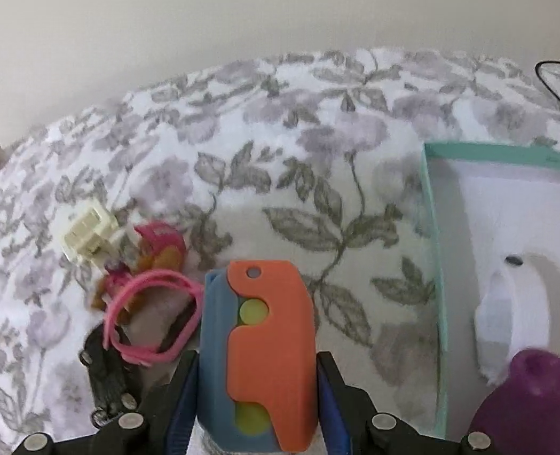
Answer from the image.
Is the separation between the spot at (125, 316) and the camera under 46 cm? Write 1 for yes and 0 for no. 1
How far away does the spot at (362, 77) sit from the point where this was shot? 30.1 cm.
What distance separates the spot at (159, 158) from the camera? 29.9 cm.
Estimate the camera's range to the spot at (100, 164). 33.3 cm.
Tell me how far into the scene the spot at (440, 326) sits, measured from the camera. 14.5 cm.
